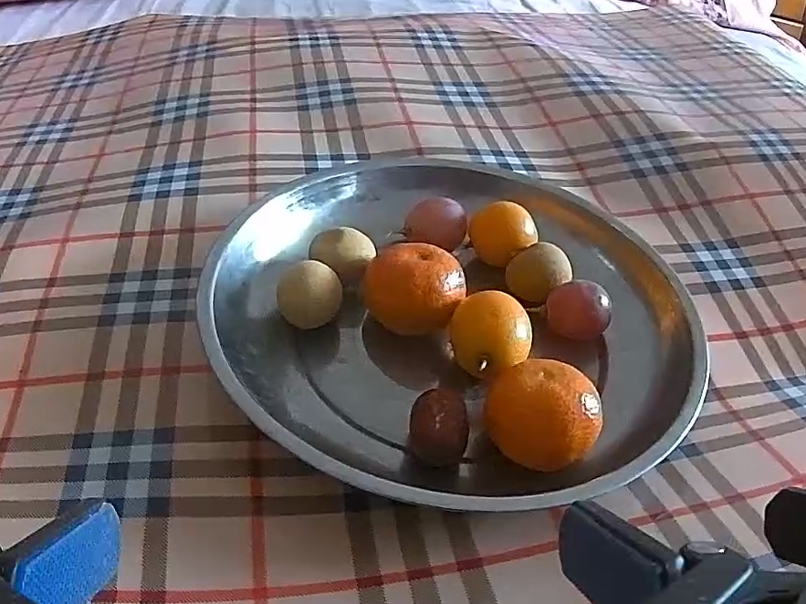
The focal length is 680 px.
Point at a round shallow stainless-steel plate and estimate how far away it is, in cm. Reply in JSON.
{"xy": [254, 349], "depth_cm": 27.0}
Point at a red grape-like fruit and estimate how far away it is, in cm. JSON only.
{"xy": [580, 308], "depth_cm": 28.2}
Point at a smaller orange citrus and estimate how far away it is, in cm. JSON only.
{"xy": [491, 331], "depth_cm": 25.8}
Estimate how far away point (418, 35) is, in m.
0.534
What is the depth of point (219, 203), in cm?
35.8
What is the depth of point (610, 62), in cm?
51.1
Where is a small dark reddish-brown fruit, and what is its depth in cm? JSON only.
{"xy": [441, 424], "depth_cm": 23.6}
